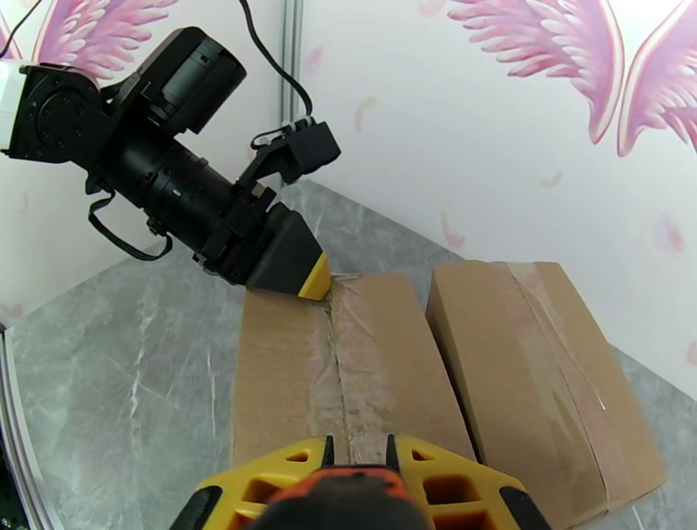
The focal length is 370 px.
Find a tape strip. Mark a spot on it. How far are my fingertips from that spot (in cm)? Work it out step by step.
Where the fingertips would meet: pixel (366, 447), depth ≈ 9.0 cm
Tape strip: pixel (343, 366), depth ≈ 23.1 cm
Ahead = object depth - fingertip depth = 23.1 - 9.0 = 14.1 cm
Right of the fingertips ≈ -1.2 cm
Down from the fingertips ≈ 1.6 cm
Total distance = √(ahead² + right² + down²) = √(14.1² + (-1.2)² + 1.6²) = 14.2 cm
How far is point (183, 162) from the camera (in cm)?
22.1
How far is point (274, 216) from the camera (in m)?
0.245
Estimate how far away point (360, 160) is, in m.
0.676
